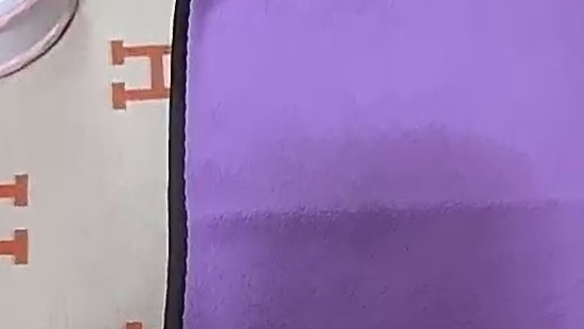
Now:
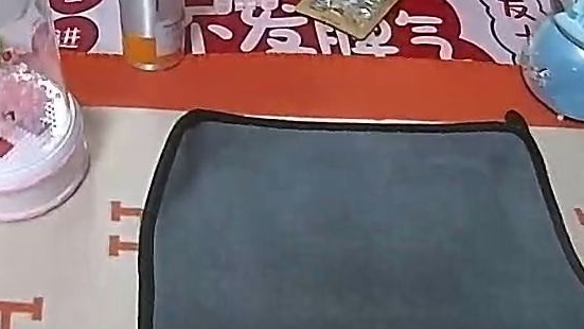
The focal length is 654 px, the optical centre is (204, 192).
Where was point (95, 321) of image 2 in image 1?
[101, 199]
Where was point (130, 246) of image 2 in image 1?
[140, 95]
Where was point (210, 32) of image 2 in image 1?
out of view
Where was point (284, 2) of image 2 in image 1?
out of view
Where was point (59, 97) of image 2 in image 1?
out of view
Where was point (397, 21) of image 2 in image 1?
out of view
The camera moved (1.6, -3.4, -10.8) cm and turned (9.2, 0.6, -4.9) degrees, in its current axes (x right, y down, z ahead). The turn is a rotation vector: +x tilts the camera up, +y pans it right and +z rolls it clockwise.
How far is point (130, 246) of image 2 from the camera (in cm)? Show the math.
Match in image 1: (140, 95)
Lens distortion: small
Corrected for the turn = (140, 95) rotated by (-9.2, -0.6, 4.9) degrees = (138, 195)
Disparity in y = 195 - 246 = -51 px
Pixels from centre = 195 - 192 = 3 px
Depth = (focal length * move down - pixels from centre * move ahead) / disparity = (654 * (-3.4) - 3 * (-10.8)) / (-51) = (-2223.6 - (-32.4)) / (-51) = -2191.2 / (-51) = 43.0 cm
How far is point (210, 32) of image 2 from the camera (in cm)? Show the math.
Match in image 1: out of view, so can't triangulate
Depth by eye ≈ 56.6 cm
